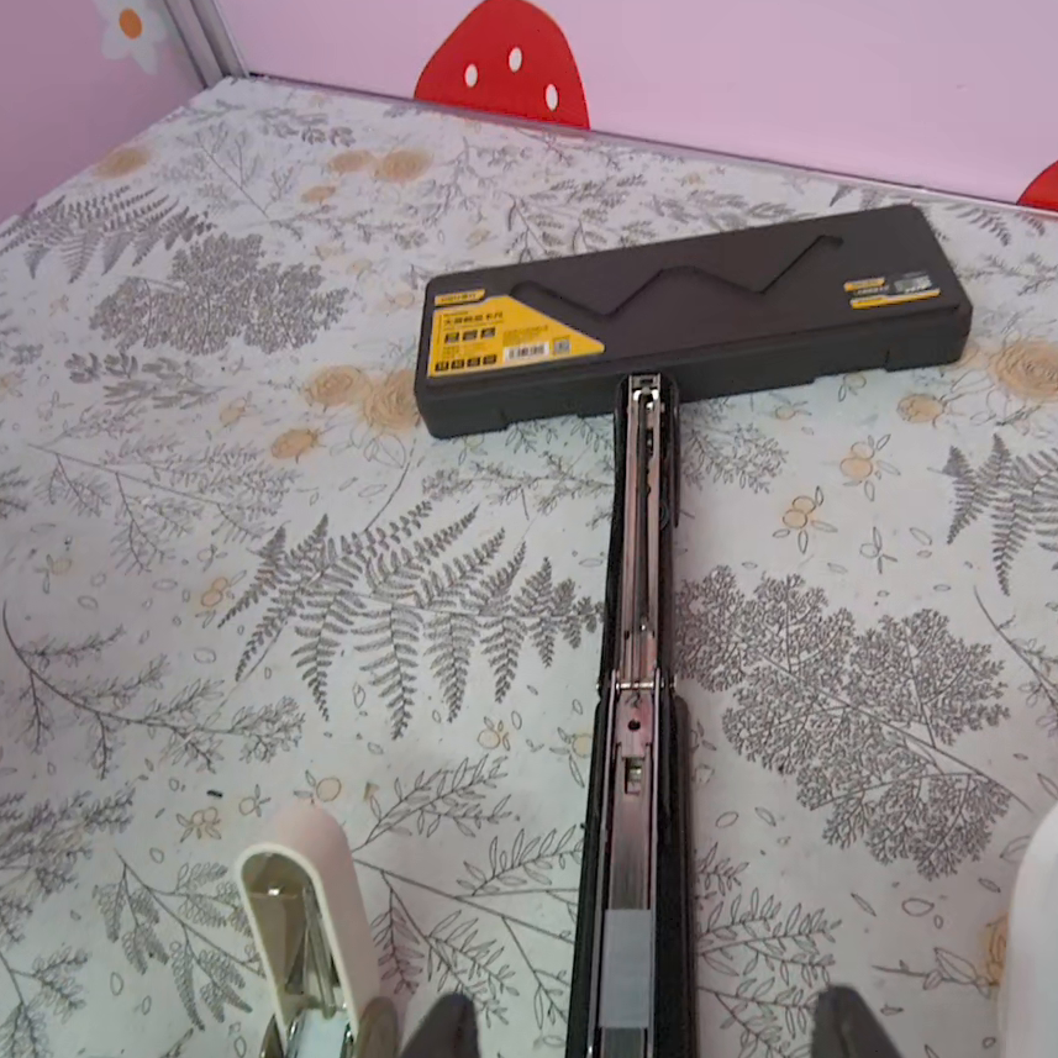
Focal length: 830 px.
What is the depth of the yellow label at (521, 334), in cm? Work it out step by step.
True size ≈ 7.0 cm
Opposite edges: (433, 337), (583, 333)
Size in pixels = √((583 - 433)² + (337 - 333)²) = 150 px
Distance = focal length × true size / size in pixels = 830 × 7.0 / 150 = 38.7 cm
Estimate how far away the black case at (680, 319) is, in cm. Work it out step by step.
True size ≈ 24.5 cm
Opposite edges: (417, 359), (957, 279)
Size in pixels = √((957 - 417)² + (359 - 279)²) = 546 px
Distance = focal length × true size / size in pixels = 830 × 24.5 / 546 = 37.2 cm
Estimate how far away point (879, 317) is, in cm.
36.2
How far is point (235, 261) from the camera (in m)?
0.49
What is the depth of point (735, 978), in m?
0.23
